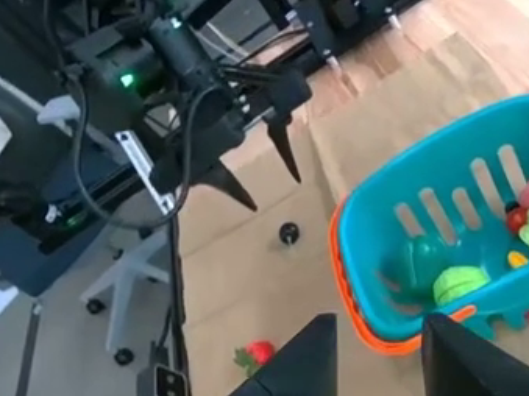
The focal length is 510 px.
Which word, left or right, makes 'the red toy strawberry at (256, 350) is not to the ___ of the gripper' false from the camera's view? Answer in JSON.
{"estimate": "left"}
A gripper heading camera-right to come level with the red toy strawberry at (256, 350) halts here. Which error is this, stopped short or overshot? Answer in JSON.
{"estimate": "overshot"}
